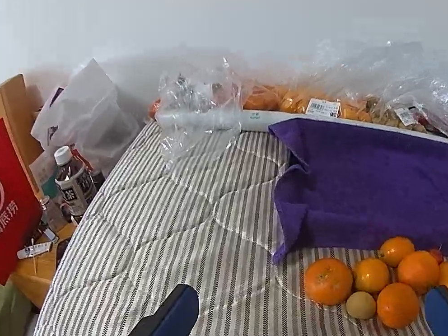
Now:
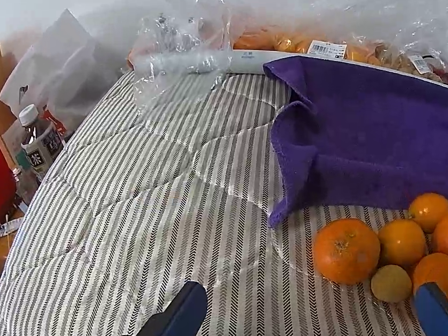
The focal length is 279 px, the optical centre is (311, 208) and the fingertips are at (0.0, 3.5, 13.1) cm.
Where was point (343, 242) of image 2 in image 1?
[323, 274]
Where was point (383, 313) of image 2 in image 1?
[355, 326]
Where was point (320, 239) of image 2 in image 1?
[309, 272]
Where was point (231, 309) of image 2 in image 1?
[244, 321]
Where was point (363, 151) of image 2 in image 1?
[350, 201]
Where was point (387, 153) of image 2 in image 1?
[370, 201]
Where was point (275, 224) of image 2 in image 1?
[277, 261]
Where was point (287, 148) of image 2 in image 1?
[284, 205]
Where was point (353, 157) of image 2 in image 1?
[339, 209]
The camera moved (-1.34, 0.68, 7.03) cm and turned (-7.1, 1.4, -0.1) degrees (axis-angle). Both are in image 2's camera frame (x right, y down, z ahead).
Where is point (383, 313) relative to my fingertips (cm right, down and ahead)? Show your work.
Match in image 1: (355, 326)
Lens distortion: large, but it has little effect on this depth
Without the rotation = (355, 326) rotated by (7.1, -1.4, 0.1) degrees = (346, 287)
Shift in x = 346 - 383 = -37 px
Pixels from centre = 346 - 311 = 35 px
Depth = (focal length * move right - pixels from centre * move ahead) / shift = (279 * (-1.34) - 35 * 7.03) / (-37) = (-373.86 - 246.05) / (-37) = -619.91 / (-37) = 16.8 cm
Right of the camera ≈ 4.7 cm
Down from the camera ≈ 6.8 cm
From the fingertips = (right, down, depth) - fingertips = (4.7, 6.8, 16.8) - (0.0, 3.5, 13.1) = (4.7, 3.3, 3.7) cm
Would the fingertips close on that exact spot? no
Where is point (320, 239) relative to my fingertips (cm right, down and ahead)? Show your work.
Match in image 1: (309, 272)
Lens distortion: small
Without the rotation = (309, 272) rotated by (7.1, -1.4, 0.1) degrees = (302, 236)
Shift in x = 302 - 320 = -18 px
Pixels from centre = 302 - 311 = -9 px
Depth = (focal length * move right - pixels from centre * move ahead) / shift = (279 * (-1.34) - (-9) * 7.03) / (-18) = (-373.86 - (-63.27)) / (-18) = -310.59 / (-18) = 17.3 cm
Right of the camera = (x - centre x) * depth / focal length = (320 - 311) * 17.3 / 279 = 0.6 cm
Down from the camera = (y - centre y) * depth / focal length = (239 - 208) * 17.3 / 279 = 1.9 cm
From the fingertips = (right, down, depth) - fingertips = (0.6, 1.9, 17.3) - (0.0, 3.5, 13.1) = (0.6, -1.6, 4.2) cm
Would the fingertips close on that exact spot? no
